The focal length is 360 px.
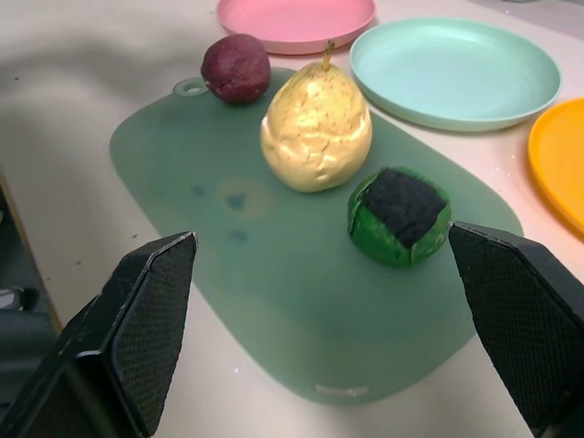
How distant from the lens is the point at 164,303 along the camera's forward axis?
0.08 metres

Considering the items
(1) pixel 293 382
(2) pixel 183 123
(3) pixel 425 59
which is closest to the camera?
(1) pixel 293 382

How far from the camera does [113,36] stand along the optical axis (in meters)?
0.44

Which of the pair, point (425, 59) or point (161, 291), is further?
point (425, 59)

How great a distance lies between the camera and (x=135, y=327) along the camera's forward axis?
6.3 cm

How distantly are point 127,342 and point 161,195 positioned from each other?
0.21 meters

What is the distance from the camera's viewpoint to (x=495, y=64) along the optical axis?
35.2 centimetres

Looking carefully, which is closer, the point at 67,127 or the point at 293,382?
the point at 293,382

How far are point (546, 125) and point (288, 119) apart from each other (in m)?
0.22

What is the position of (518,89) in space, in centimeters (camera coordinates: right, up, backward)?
(20.5, 11.4, -31.5)

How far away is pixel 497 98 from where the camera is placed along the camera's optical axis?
0.32 meters

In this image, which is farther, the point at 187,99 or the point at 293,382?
the point at 187,99

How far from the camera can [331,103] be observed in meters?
0.21

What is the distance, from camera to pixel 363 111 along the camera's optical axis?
22.2cm

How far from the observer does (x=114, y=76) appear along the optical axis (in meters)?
0.38

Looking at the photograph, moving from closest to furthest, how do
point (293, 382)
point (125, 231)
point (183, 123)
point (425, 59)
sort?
point (293, 382) < point (125, 231) < point (183, 123) < point (425, 59)

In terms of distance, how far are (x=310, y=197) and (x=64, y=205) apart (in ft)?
0.59

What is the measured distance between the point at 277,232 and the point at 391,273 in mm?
76

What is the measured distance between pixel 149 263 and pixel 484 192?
0.25 metres

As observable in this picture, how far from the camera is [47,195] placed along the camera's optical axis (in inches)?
10.56

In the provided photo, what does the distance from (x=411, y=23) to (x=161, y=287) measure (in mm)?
430

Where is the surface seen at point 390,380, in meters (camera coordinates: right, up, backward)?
(0.050, -0.079, -0.175)

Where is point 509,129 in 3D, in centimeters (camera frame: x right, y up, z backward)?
(18.5, 7.5, -29.7)
